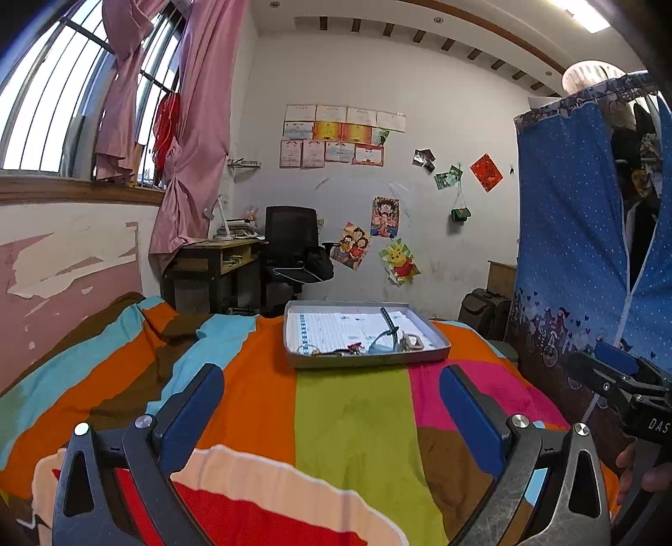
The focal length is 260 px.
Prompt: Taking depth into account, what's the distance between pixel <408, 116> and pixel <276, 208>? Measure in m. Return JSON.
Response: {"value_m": 1.58}

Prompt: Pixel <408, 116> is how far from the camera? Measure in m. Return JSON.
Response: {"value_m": 2.00}

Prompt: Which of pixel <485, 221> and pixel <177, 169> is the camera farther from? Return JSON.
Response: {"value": "pixel <485, 221>"}

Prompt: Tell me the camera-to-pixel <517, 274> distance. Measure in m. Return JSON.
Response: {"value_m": 1.14}

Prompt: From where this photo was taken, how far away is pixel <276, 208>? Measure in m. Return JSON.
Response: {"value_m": 2.04}

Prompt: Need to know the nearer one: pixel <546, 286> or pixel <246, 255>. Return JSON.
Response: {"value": "pixel <546, 286>"}

